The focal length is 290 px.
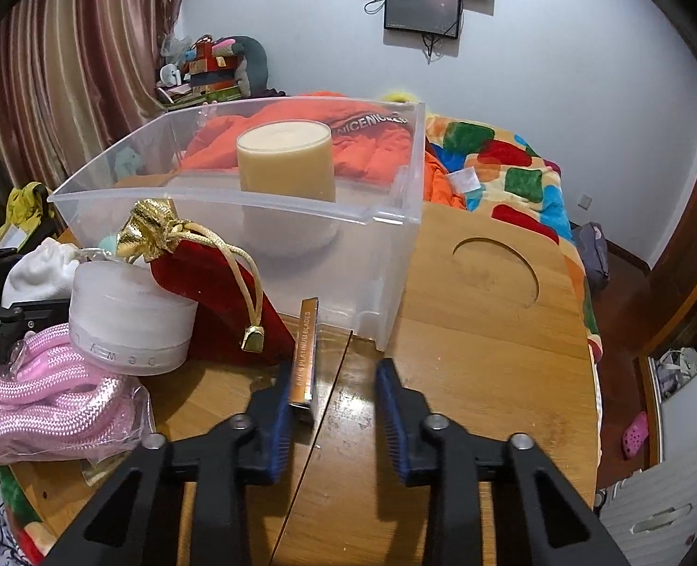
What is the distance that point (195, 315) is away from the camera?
0.379 ft

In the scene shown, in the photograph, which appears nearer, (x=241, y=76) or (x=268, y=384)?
(x=268, y=384)

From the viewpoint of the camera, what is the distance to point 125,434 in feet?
0.256

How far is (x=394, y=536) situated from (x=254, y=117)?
296 mm

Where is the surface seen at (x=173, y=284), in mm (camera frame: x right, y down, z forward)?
(-73, 0, 105)

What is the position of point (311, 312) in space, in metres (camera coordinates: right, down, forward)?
(-0.016, 0.013, 0.125)

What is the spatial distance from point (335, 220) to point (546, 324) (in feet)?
0.506

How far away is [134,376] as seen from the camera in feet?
0.291

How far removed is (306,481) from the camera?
9.6cm

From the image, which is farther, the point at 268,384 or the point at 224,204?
the point at 268,384

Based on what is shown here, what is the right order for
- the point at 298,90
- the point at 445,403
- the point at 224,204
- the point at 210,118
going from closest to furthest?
the point at 224,204 → the point at 445,403 → the point at 210,118 → the point at 298,90

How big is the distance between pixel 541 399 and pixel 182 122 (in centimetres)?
36.8

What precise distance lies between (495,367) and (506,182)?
1.947 ft

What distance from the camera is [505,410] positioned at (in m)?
0.118

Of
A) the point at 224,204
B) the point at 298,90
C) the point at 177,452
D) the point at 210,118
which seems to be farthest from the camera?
the point at 298,90

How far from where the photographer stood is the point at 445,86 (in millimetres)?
1290

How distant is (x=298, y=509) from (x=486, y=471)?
0.075 meters

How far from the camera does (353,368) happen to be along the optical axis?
0.436ft

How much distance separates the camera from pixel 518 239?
0.209m

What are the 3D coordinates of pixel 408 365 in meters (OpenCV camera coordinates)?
(0.029, 0.040, 0.135)

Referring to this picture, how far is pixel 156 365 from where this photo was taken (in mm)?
95

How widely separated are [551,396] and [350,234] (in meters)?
0.139
